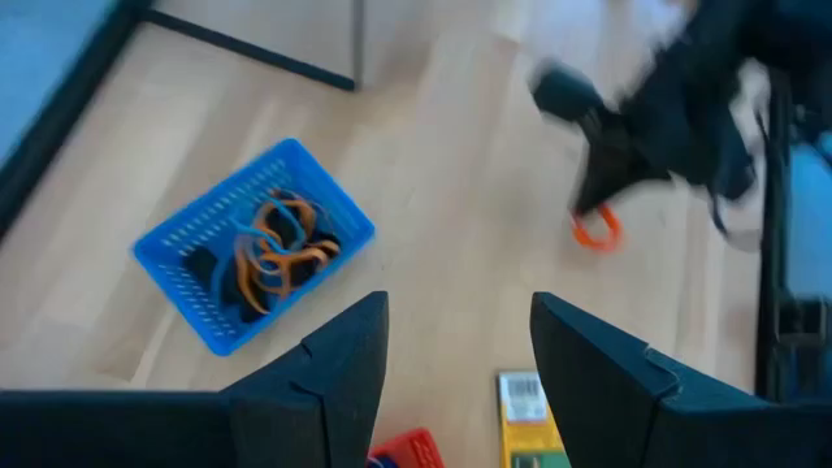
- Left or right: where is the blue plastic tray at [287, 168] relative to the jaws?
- Left
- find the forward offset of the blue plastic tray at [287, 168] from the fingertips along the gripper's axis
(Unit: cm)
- 28.4 centimetres
